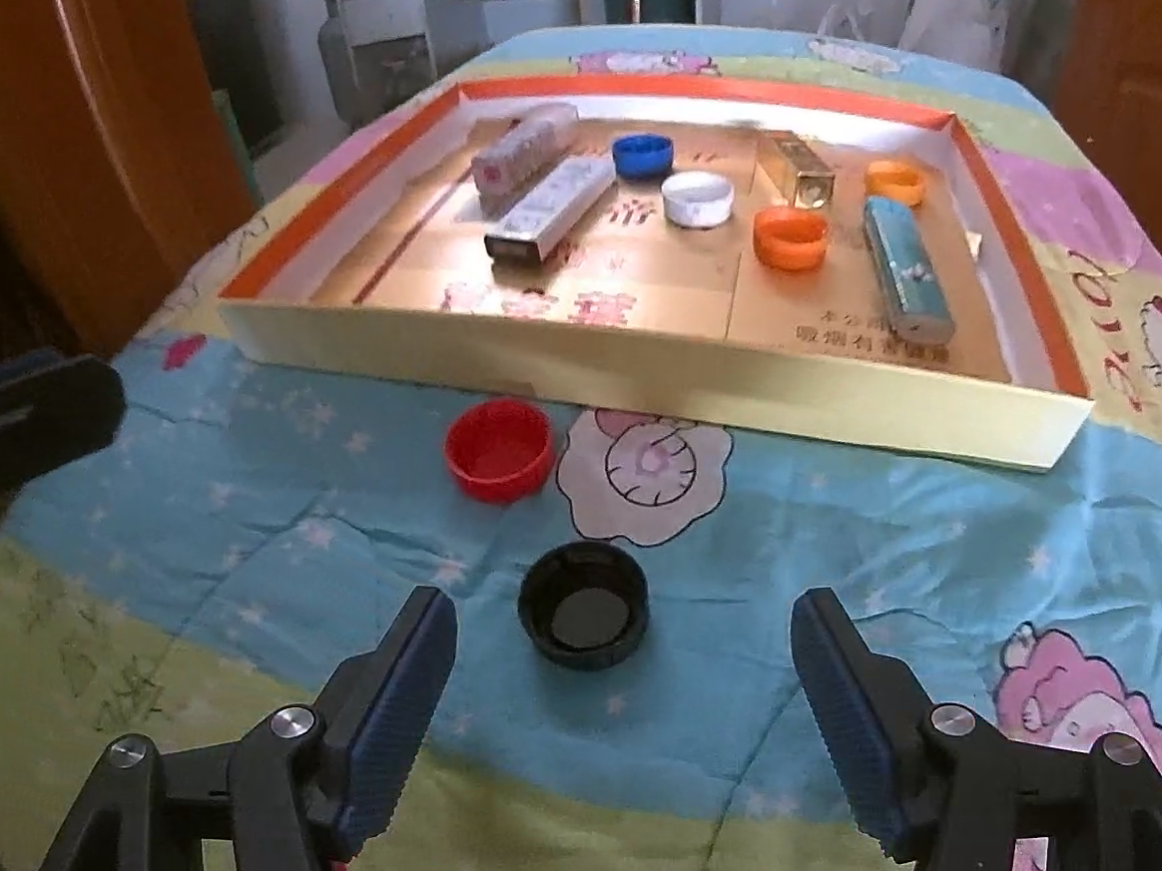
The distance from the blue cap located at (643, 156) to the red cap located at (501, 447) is 0.170 m.
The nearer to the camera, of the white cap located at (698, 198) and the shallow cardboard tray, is the shallow cardboard tray.
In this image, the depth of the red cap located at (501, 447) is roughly 0.177 m.
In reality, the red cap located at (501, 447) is 0.031 m wide.
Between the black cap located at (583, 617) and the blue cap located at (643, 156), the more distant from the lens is the blue cap.
